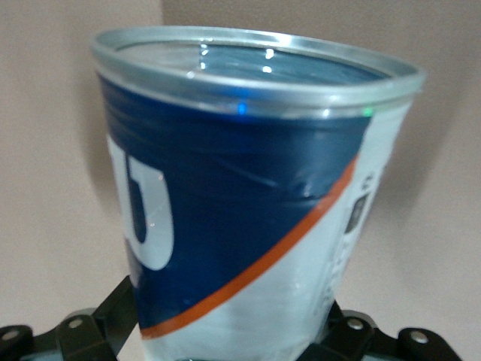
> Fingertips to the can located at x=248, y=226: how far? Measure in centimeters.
7.7 cm
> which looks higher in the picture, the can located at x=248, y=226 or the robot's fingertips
the can located at x=248, y=226
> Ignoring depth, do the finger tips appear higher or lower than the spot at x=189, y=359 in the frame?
higher
